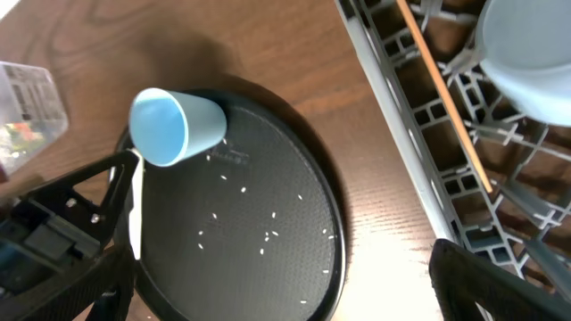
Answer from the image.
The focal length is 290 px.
Q: What is the projected distance from the fingertips to the dishwasher rack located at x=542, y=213 along the approach direction?
1. 1.5 in
2. 2.8 in
3. 5.1 in
A: 2
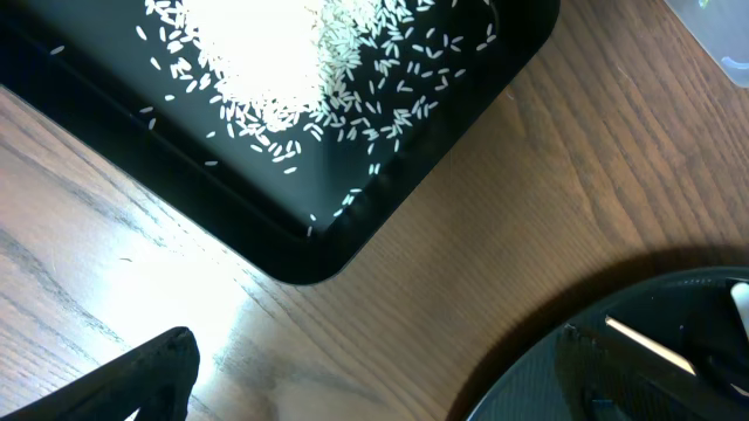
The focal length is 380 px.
Q: What is the projected distance from the fingertips to the shallow black tray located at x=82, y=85 along the approach direction?
1. 4.5 in
2. 2.4 in
A: 1
